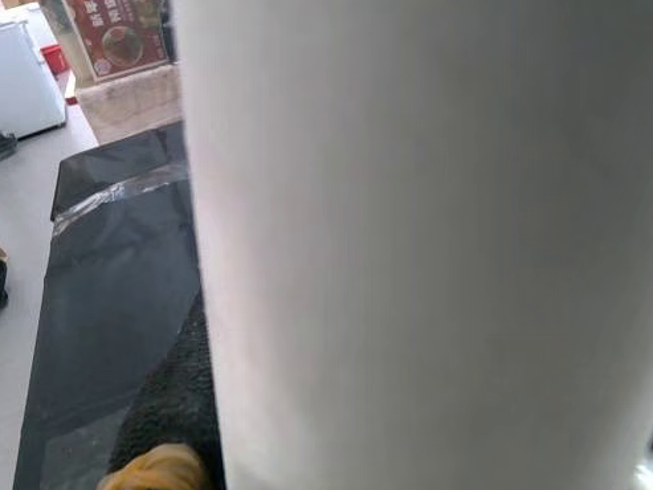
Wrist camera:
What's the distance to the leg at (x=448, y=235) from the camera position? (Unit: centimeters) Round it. 5 centimeters.
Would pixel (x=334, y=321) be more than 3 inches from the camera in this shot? No.
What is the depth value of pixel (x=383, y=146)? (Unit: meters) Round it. 0.05 meters.
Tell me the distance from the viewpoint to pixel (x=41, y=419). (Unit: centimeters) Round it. 33 centimeters.
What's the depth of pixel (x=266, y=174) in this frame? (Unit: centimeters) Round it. 5 centimeters.
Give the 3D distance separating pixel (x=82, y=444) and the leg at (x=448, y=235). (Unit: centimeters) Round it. 32 centimeters.
